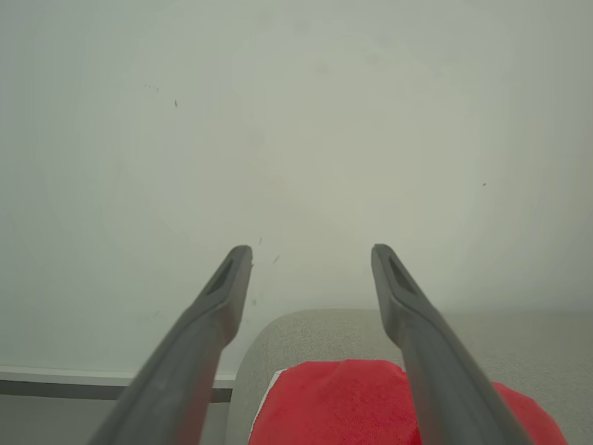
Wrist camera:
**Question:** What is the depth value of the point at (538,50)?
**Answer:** The camera is 47.9 cm from the point at (538,50).

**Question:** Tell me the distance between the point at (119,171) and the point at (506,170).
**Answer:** About 66.6 cm.

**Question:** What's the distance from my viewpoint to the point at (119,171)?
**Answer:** Close to 50.9 cm.

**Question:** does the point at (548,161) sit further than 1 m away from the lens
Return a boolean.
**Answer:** False

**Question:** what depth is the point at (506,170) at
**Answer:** 54.1 cm.

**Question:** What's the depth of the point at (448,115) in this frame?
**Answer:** 51.0 cm, roughly.

